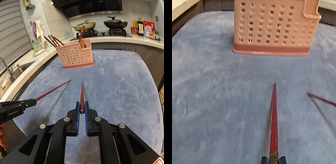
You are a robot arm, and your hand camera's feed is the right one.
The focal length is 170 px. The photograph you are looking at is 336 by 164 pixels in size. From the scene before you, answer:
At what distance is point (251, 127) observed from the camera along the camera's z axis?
24.1cm

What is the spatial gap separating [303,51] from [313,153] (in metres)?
0.250

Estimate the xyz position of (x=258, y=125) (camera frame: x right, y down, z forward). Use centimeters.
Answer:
(0.6, 6.5, 24.3)

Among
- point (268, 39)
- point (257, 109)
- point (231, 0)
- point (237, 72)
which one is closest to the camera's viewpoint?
point (257, 109)

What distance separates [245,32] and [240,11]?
51 millimetres

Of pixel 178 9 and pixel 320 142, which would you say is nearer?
pixel 320 142

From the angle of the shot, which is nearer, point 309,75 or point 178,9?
point 309,75

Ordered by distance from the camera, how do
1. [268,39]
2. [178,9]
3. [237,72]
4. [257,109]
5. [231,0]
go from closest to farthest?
1. [257,109]
2. [237,72]
3. [268,39]
4. [178,9]
5. [231,0]

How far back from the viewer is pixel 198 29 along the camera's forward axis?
1.538 ft

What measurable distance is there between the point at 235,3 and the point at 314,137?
28.1 centimetres

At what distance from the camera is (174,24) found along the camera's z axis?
512 millimetres

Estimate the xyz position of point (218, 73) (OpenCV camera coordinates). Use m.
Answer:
(-0.068, -0.018, 0.324)

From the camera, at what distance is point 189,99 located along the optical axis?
0.274m

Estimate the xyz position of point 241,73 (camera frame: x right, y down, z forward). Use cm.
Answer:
(-2.3, -1.7, 32.6)

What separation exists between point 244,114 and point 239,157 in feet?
0.234

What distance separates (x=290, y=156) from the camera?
21.0cm

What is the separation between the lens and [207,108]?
263 millimetres

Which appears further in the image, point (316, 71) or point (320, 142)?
point (316, 71)

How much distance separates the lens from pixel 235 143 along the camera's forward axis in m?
0.221

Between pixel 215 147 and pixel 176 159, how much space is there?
61mm

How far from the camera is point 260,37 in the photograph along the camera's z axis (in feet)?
1.162

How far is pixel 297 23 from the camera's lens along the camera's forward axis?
332 millimetres

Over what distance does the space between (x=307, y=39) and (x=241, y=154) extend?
11.26 inches
